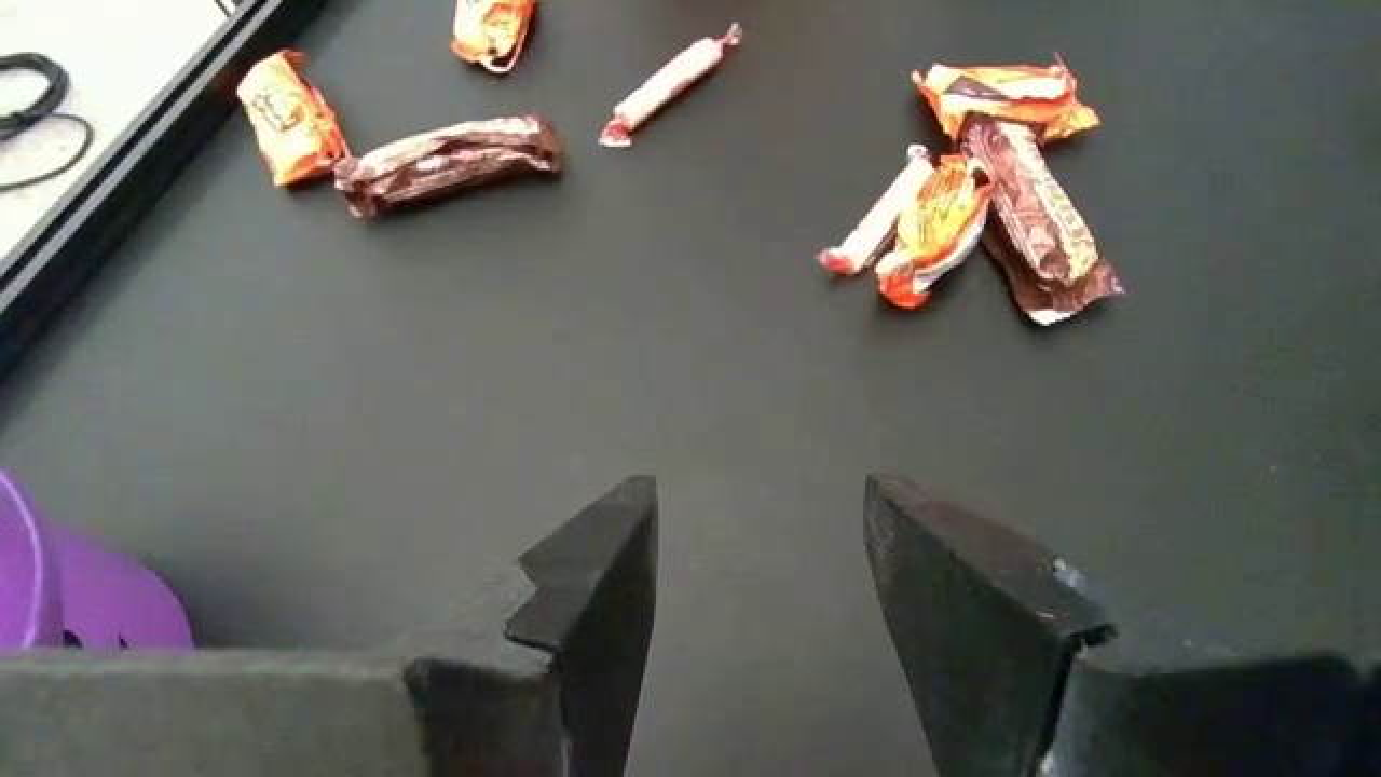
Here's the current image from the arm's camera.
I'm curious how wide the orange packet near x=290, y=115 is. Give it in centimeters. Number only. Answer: 3.6
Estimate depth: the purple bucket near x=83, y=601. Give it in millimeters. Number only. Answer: 186
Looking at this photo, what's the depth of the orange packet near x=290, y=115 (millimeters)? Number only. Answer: 323
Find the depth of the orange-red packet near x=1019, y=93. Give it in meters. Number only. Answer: 0.308
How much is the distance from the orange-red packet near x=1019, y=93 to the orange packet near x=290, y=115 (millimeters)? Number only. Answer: 333
